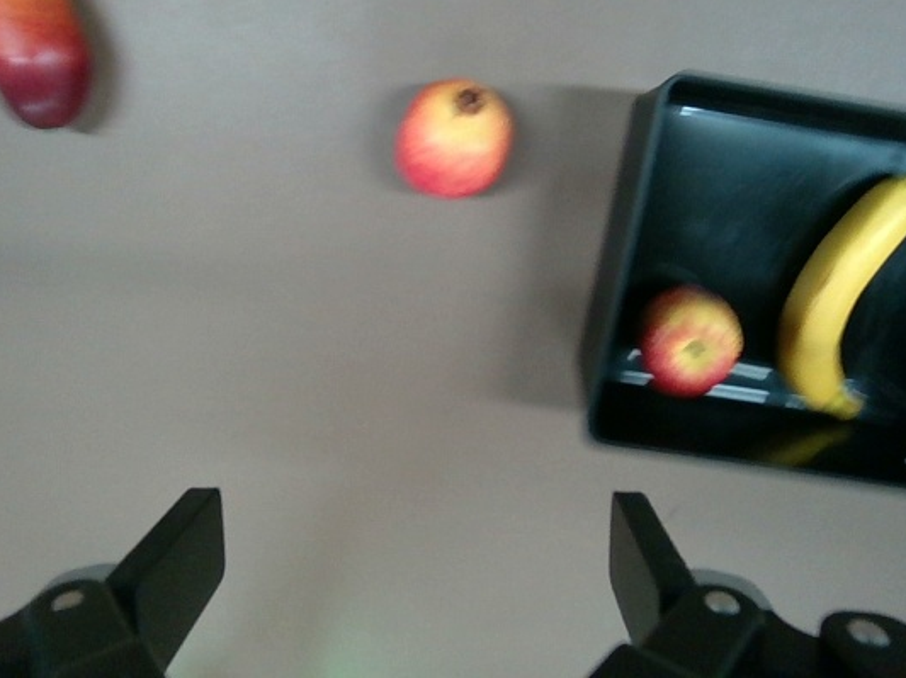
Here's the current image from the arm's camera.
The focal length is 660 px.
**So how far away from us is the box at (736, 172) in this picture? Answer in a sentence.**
It's about 48.7 centimeters away.

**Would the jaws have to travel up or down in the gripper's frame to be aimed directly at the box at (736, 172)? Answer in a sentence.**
For pointing at the box at (736, 172), the required vertical shift in the end effector's frame is up.

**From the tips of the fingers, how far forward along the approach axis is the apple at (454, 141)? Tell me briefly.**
26.2 centimeters along the approach axis.

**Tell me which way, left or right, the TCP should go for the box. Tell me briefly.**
Going by the photo, right.

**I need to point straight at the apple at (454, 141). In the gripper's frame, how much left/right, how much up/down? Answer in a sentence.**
To line the gripper up with the apple at (454, 141) in its own frame, it should move 0.8 centimeters to the right and 12.5 centimeters up.

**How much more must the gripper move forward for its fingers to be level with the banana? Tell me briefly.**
Approx. 30.3 centimeters.

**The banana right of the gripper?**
yep

